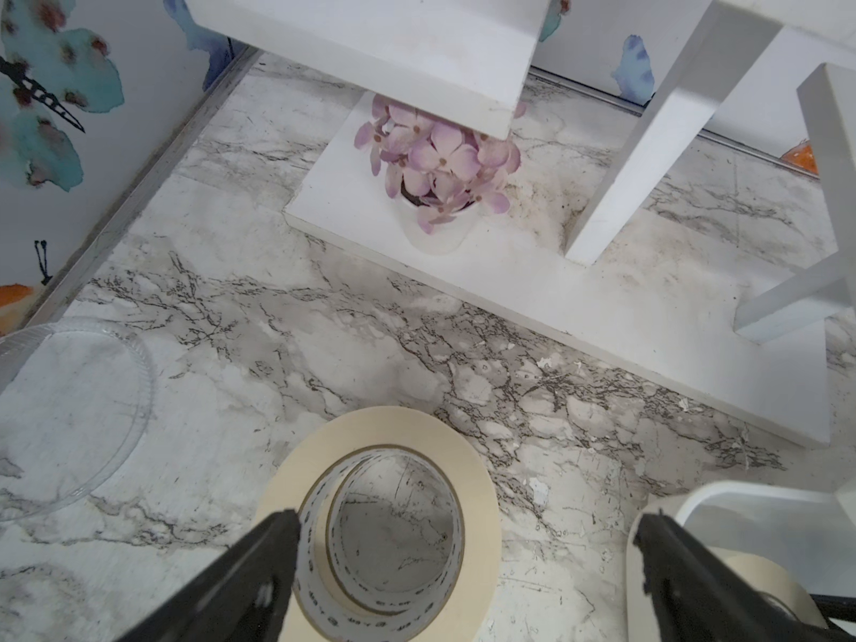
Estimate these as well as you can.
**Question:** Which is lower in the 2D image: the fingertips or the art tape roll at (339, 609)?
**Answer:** the art tape roll at (339, 609)

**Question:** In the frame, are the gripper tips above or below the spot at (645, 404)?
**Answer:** below

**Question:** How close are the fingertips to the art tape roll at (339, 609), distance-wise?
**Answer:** 13.2 centimetres

